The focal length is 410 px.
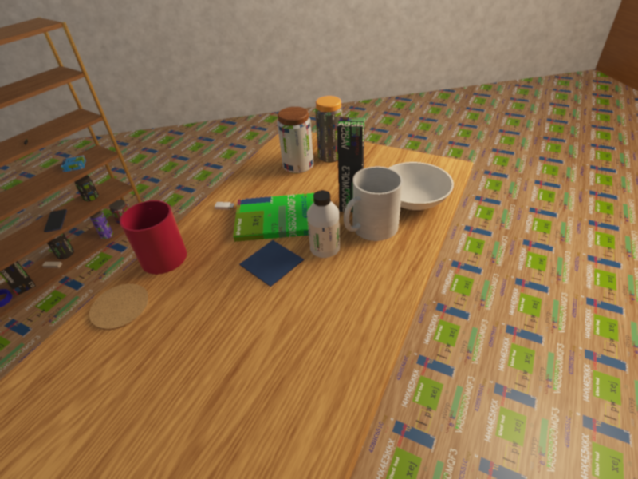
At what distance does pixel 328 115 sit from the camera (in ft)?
3.04

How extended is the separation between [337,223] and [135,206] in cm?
36.7

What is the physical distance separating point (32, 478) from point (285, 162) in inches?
28.33

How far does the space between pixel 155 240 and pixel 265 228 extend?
0.21 metres

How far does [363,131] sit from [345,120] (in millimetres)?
38

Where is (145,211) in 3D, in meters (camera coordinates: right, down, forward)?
(-0.321, -0.051, 0.762)

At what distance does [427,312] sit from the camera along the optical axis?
1.67 m

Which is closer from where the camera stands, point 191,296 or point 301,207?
point 191,296

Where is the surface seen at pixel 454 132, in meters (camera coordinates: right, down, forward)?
(0.908, -0.711, 2.751)

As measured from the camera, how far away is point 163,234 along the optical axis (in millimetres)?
713

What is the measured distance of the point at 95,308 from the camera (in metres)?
0.70

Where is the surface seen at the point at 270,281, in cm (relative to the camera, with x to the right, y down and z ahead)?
(-8.5, 7.4, 72.7)

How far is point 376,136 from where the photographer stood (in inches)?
108.96

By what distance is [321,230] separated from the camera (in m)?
0.72

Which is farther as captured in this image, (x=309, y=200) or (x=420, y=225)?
(x=309, y=200)

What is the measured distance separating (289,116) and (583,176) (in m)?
2.09

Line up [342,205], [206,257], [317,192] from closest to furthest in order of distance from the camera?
[317,192] < [206,257] < [342,205]

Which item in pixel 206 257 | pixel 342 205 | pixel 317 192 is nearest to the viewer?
pixel 317 192

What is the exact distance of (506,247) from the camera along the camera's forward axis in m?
1.92

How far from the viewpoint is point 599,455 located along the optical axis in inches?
48.94

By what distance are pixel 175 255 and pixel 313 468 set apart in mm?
438

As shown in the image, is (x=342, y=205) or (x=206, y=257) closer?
(x=206, y=257)

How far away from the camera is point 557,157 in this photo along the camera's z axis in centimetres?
246.2
